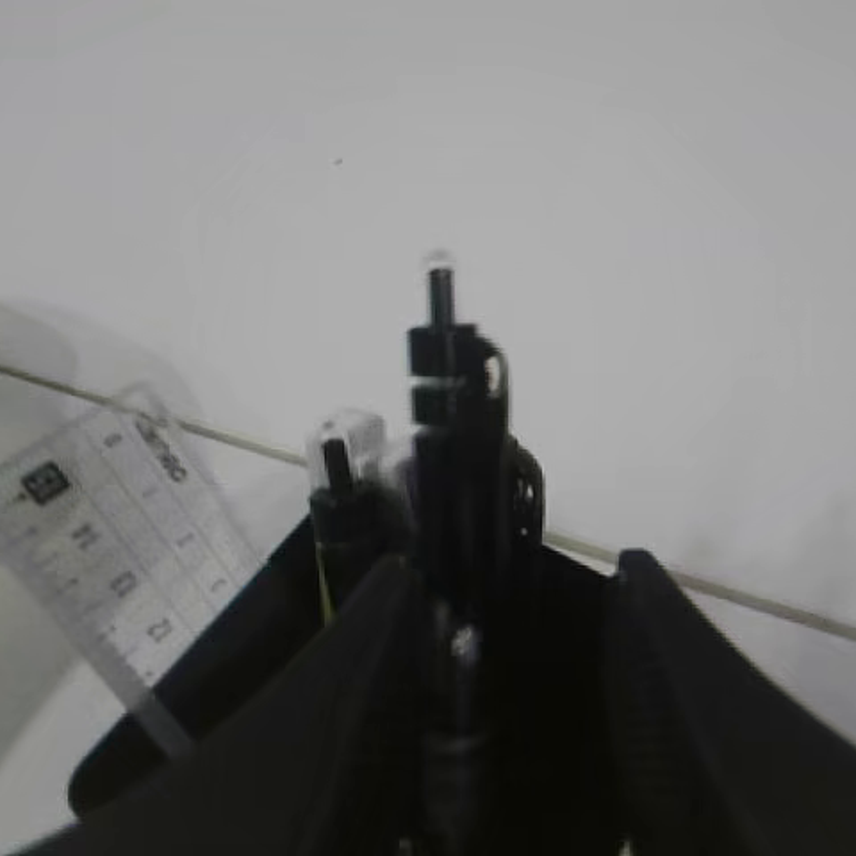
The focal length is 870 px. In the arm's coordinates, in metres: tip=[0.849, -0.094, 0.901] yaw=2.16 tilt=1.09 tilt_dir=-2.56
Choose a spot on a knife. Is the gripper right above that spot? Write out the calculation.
Knife: at (345, 460)
Spot straight below the gripper: (490, 811)
Gap right in the picture ≈ -0.027 m
Gap up in the picture ≈ 0.028 m
Picture right, in the arm's axes = (cos(yaw), sin(yaw)) = (cos(2.16), sin(2.16)) = (-0.556, 0.831)
Picture up, in the arm's axes = (-sin(yaw), cos(yaw)) = (-0.831, -0.556)
Move = gap right × picture right + gap up × picture up = -0.027 × (-0.556, 0.831) + 0.028 × (-0.831, -0.556) = (-0.008, -0.038) m
Goal = tip + move = (0.849, -0.094) + (-0.008, -0.038) = (0.841, -0.132) m
Distance to move = √((-0.008)² + (-0.038)²) = 0.039 m
Lined up (within 0.02 m)? 0.039 ≥ 0.02, so no
